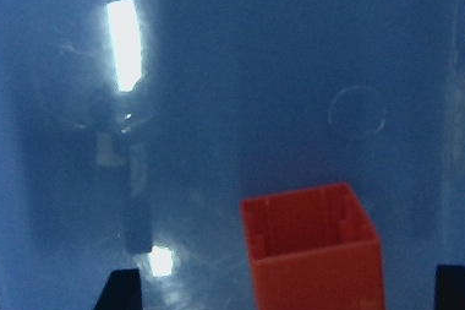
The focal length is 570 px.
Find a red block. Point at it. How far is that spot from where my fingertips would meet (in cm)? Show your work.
Where the fingertips would meet: pixel (285, 288), depth ≈ 16.0 cm
Red block: pixel (316, 272), depth ≈ 13.1 cm
Forward = object depth − fingertip depth = 13.1 − 16.0 = -2.9 cm
Right of the fingertips ≈ 0.5 cm
Down from the fingertips ≈ -1.4 cm
Total distance = √(forward² + right² + down²) = √((-2.9)² + 0.5² + (-1.4)²) = 3.3 cm
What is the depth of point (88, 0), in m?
0.141
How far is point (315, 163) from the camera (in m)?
0.159
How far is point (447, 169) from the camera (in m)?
0.164
